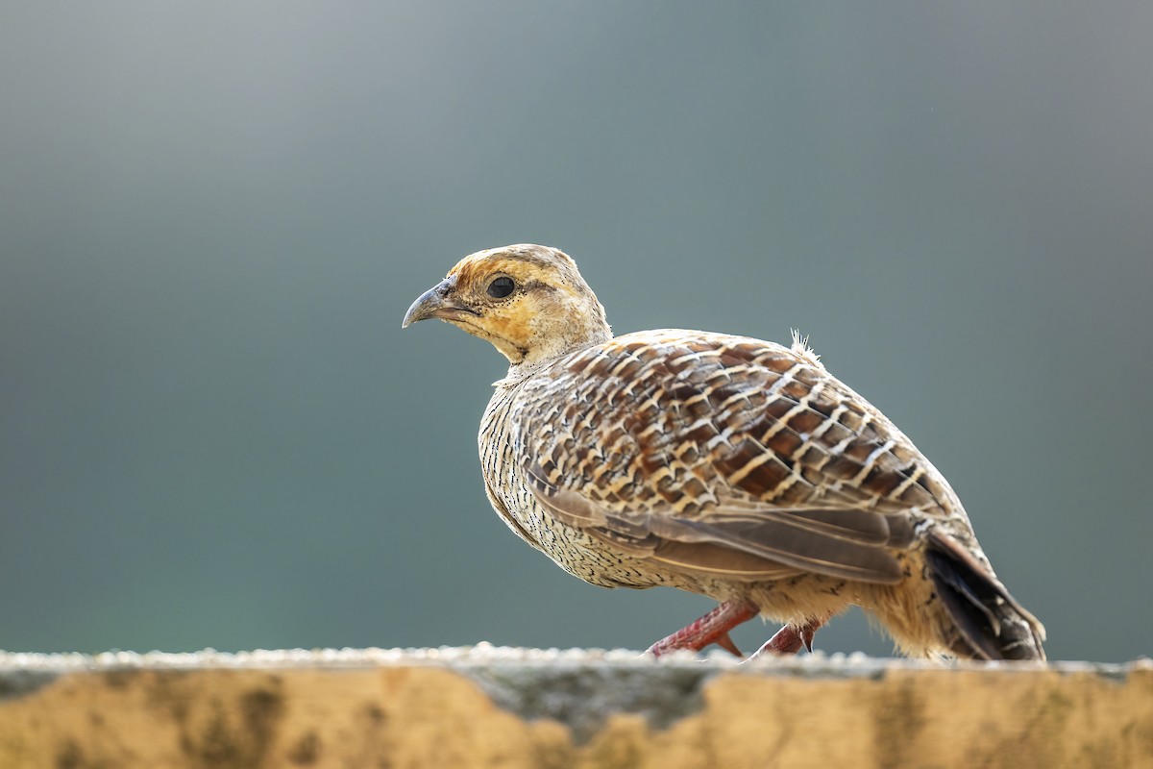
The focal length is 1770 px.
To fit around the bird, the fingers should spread 131 mm.
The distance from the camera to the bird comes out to 651 mm.
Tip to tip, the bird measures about 270 mm.
